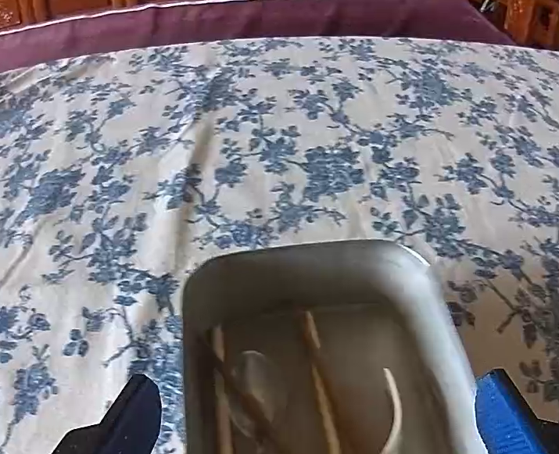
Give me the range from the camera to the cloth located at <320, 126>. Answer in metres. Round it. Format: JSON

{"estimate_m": 0.43}

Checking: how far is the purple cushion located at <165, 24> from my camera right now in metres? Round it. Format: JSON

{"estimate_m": 0.95}

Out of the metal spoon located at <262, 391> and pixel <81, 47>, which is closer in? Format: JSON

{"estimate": "metal spoon located at <262, 391>"}

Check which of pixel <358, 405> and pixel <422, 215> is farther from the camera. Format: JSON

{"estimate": "pixel <422, 215>"}

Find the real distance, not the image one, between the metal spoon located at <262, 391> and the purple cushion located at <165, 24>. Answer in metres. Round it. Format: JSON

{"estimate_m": 0.91}

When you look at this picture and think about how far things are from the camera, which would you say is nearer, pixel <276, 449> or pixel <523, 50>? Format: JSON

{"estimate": "pixel <276, 449>"}

